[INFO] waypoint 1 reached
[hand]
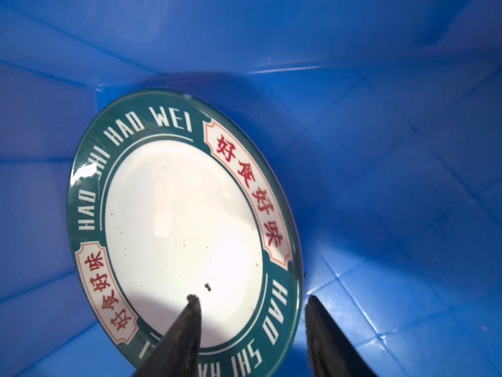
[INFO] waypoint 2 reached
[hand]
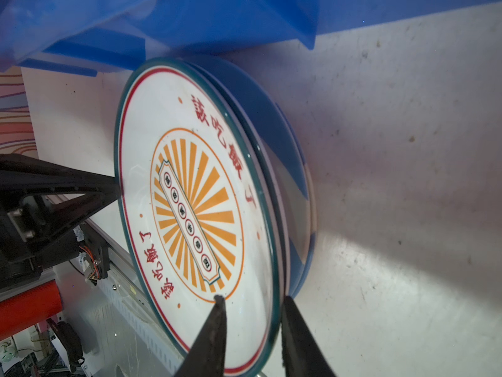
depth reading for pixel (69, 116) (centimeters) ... 34.2
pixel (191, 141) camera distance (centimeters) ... 14.2
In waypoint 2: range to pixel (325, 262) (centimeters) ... 13.4
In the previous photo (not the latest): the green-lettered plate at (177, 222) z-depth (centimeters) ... 15.1
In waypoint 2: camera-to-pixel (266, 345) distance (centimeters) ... 10.3
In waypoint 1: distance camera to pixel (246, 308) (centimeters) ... 13.5
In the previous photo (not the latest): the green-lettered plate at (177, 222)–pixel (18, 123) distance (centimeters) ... 13.2
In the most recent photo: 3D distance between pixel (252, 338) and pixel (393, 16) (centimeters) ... 15.9
